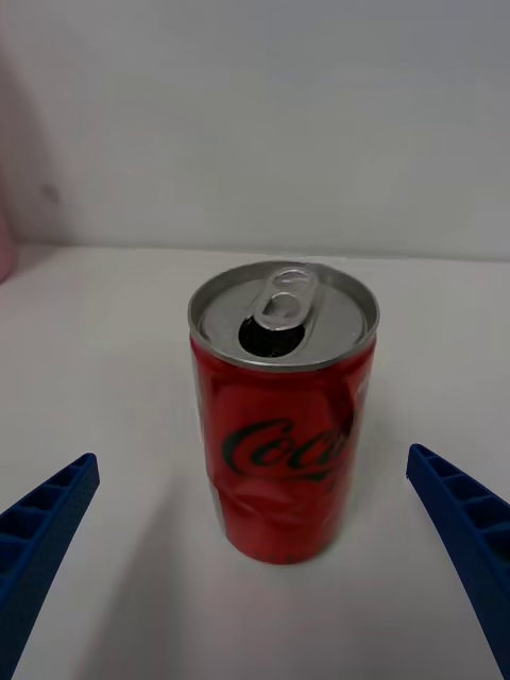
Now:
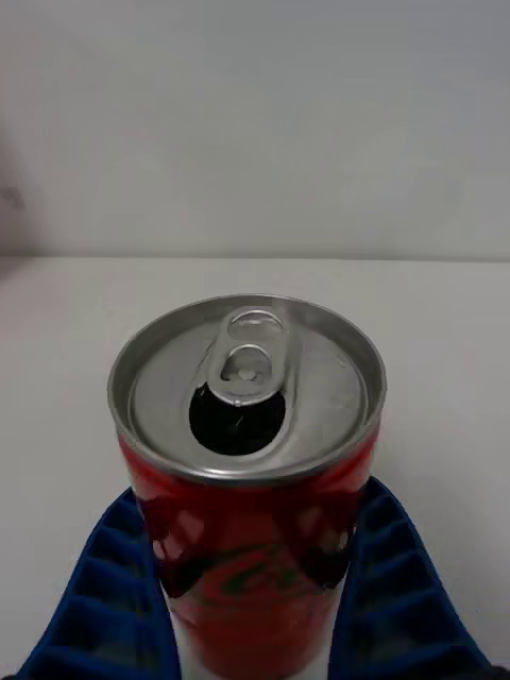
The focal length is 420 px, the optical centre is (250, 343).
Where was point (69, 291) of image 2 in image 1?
[95, 274]
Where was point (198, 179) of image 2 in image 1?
[211, 180]
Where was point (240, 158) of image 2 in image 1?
[248, 163]
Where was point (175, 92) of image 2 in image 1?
[194, 106]
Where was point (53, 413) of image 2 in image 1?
[81, 367]
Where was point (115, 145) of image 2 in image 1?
[141, 149]
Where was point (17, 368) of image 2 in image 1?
[51, 333]
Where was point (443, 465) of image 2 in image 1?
[401, 416]
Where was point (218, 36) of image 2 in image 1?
[232, 60]
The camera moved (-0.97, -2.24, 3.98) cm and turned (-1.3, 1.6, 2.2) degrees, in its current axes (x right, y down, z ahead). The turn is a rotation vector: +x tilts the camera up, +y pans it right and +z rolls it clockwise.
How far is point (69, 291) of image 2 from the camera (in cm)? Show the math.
Same point in image 1: (95, 274)
Lens distortion: small
With the camera's turn undone = (95, 274) rotated by (1.3, -1.6, -2.2) degrees = (78, 270)
Parallax in y = 270 - 291 = -21 px
Pixels from centre = 270 - 343 = -73 px
Depth = (focal length * move down - pixels from centre * move ahead) / parallax = (420 * (-2.24) - (-73) * 3.98) / (-21) = (-940.8 - (-290.54)) / (-21) = -650.26 / (-21) = 31.0 cm
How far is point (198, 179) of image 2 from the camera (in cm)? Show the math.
Same point in image 1: (211, 180)
Lens distortion: small
With the camera's turn undone = (211, 180) rotated by (1.3, -1.6, -2.2) degrees = (192, 170)
Parallax in y = 170 - 179 = -9 px, too small to triangulate
Depth by eye ≈ 30.3 cm
